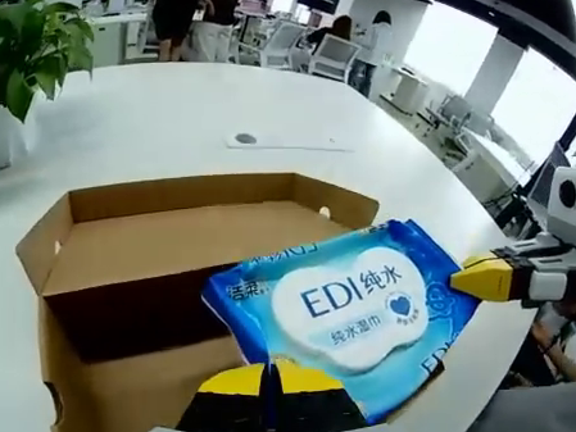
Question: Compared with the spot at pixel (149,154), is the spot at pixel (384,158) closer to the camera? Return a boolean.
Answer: false

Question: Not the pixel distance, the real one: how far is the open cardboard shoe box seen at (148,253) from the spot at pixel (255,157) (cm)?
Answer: 31.0 centimeters

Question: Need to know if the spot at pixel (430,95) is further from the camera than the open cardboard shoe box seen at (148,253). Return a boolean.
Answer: true

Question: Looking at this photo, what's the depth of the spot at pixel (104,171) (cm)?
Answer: 34.5 centimeters

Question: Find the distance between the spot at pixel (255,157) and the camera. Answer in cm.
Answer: 47.3 centimeters

